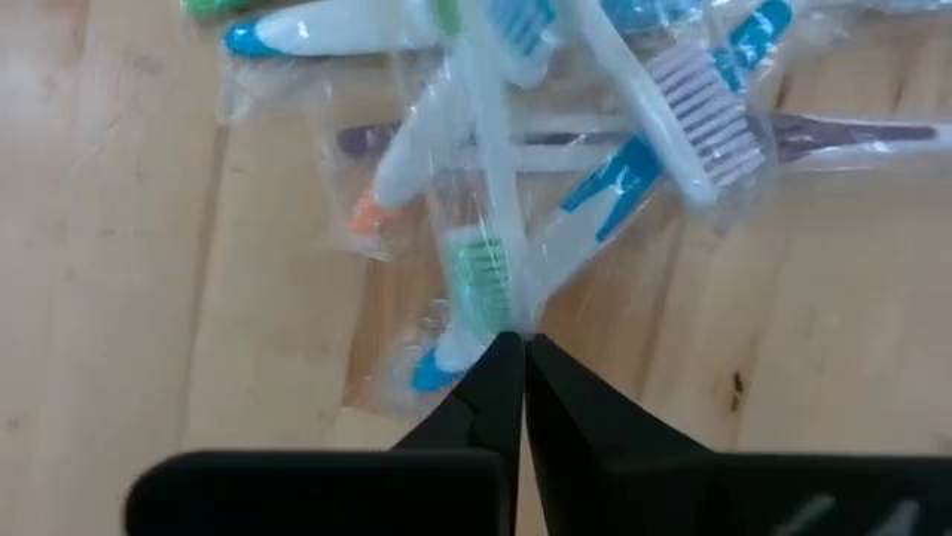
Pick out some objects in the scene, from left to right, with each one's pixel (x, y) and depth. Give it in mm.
blue white toothbrush: [591, 215], 107 mm
purple white toothbrush: [802, 140], 107 mm

